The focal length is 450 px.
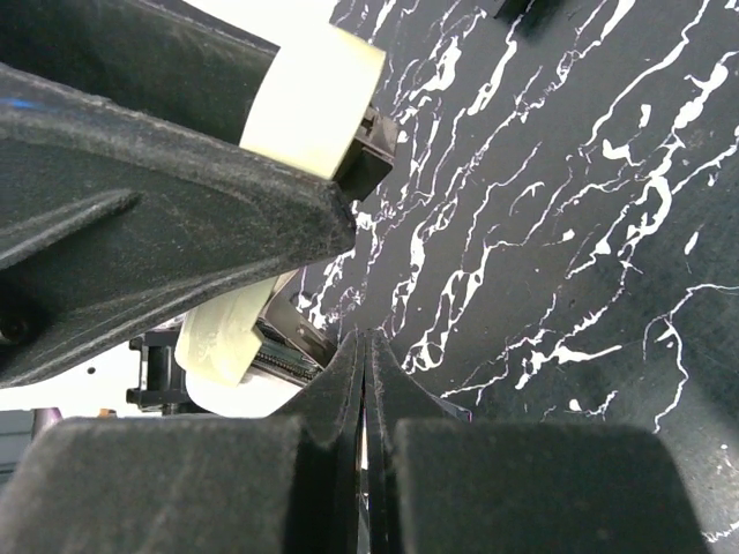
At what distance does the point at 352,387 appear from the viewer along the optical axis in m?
0.095

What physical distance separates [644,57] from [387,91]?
0.221m

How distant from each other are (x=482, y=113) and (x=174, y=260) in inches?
10.88

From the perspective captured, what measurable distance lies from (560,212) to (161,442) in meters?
0.257

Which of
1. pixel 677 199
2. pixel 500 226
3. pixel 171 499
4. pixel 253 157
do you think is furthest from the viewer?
pixel 500 226

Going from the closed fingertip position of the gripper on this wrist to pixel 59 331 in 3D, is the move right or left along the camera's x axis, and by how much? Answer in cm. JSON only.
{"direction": "left", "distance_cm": 6.2}

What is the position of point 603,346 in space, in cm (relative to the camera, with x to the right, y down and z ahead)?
(11.7, 3.3, 22.5)

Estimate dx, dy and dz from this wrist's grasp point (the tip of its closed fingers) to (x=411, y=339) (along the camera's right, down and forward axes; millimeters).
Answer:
(33, 24, 190)

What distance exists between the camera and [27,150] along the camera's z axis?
0.066 metres

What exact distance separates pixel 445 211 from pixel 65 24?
263mm

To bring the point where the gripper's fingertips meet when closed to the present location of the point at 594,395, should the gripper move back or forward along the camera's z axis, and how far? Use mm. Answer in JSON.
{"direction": "forward", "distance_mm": 77}

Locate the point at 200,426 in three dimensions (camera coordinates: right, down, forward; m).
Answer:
(-0.012, 0.011, 0.033)

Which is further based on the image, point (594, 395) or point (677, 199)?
point (594, 395)

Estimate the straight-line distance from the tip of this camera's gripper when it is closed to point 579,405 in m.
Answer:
0.144

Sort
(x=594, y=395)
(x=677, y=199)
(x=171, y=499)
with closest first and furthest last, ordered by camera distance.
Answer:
(x=171, y=499)
(x=677, y=199)
(x=594, y=395)

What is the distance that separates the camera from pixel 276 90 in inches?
2.80

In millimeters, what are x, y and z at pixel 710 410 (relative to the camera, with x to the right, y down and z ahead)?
(142, 54, 187)

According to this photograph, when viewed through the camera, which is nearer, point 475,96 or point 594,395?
point 594,395

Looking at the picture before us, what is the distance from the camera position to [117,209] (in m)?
0.073

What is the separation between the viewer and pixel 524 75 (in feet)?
0.931

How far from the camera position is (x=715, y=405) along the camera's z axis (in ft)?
0.609

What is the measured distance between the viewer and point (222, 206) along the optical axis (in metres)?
0.072

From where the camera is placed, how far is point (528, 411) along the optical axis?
0.836ft

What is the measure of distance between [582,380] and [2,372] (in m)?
0.234

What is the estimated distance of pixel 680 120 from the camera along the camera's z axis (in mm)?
209

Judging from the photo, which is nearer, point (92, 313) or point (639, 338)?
point (92, 313)
